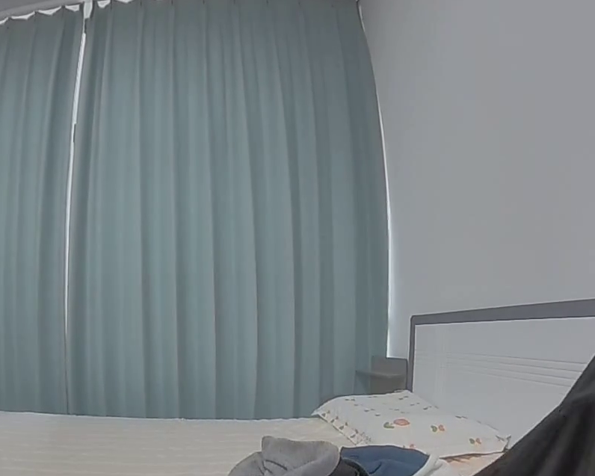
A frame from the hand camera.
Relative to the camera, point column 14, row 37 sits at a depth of 2082 millimeters.
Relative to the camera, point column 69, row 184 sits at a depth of 1897 millimeters.
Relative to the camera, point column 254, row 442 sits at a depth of 1149 millimeters.
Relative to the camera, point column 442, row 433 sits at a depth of 1058 millimeters.
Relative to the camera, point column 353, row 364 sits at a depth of 2036 millimeters.
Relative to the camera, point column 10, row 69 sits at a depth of 2015 millimeters.
